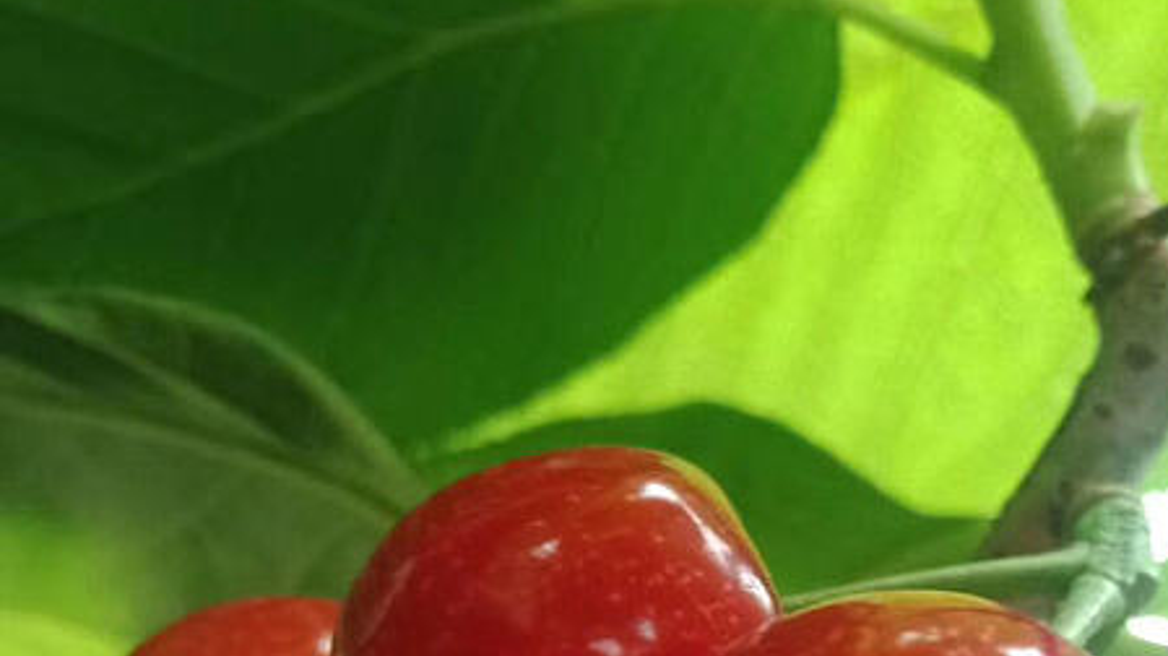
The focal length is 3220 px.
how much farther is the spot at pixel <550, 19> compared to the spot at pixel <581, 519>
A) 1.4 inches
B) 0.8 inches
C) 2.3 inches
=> A
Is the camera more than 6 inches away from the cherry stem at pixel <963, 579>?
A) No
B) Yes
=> A
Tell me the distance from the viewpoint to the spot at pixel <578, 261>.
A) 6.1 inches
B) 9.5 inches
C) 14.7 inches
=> A
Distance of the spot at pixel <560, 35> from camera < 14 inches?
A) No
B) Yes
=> B
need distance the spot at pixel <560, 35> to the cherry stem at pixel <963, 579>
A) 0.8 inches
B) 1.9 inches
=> B
